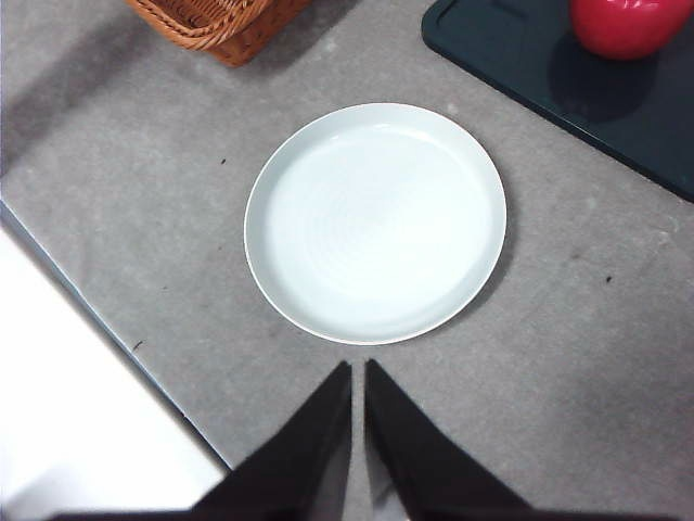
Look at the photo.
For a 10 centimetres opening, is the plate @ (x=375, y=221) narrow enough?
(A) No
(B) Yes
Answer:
A
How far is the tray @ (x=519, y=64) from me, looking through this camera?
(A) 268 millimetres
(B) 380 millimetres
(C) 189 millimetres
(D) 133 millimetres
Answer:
B
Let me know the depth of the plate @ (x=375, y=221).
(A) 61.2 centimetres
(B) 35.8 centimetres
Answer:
B
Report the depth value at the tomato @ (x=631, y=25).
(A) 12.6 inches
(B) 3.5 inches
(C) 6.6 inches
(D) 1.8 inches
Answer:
A
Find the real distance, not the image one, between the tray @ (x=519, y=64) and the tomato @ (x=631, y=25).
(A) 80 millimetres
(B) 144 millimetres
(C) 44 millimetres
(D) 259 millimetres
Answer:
A
